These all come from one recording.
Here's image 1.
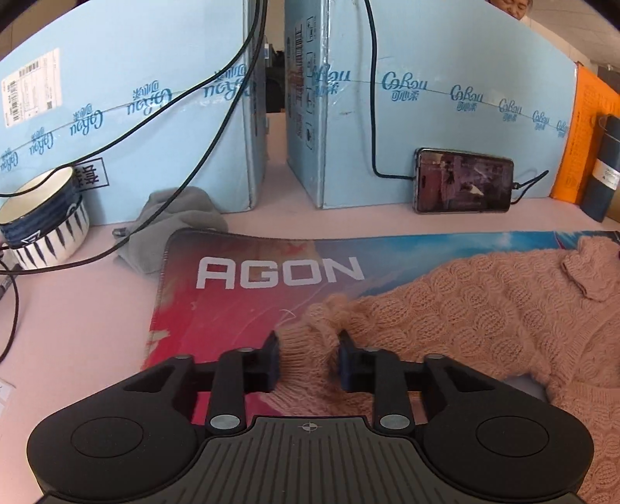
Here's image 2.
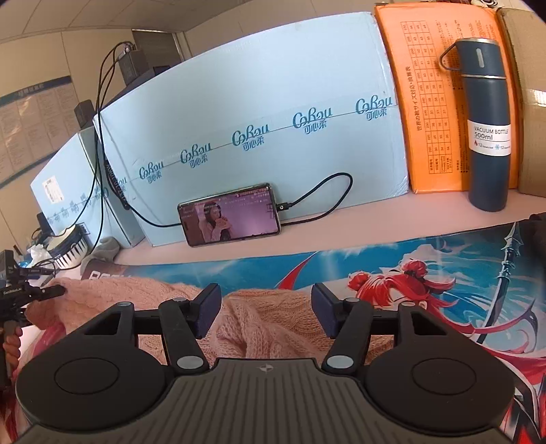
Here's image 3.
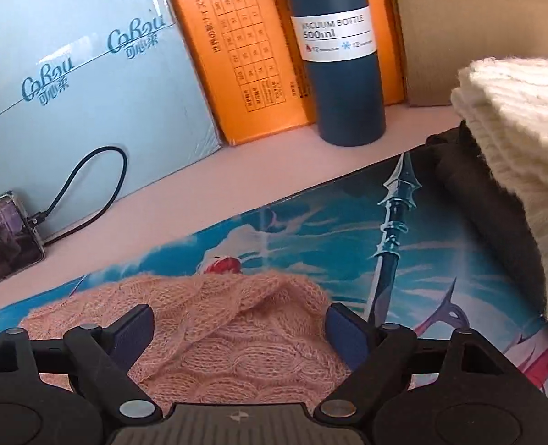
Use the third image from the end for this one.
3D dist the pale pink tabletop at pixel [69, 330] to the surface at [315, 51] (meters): 0.32
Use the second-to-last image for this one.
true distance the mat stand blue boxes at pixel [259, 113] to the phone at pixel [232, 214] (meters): 0.15
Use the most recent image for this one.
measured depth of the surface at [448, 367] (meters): 0.07
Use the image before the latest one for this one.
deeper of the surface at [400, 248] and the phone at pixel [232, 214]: phone at pixel [232, 214]
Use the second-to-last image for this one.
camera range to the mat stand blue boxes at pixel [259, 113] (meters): 0.32
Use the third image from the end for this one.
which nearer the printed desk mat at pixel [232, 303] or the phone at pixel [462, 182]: printed desk mat
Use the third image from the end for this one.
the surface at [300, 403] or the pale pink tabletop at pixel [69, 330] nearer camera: surface at [300, 403]
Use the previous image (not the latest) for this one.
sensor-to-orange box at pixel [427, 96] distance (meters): 0.26
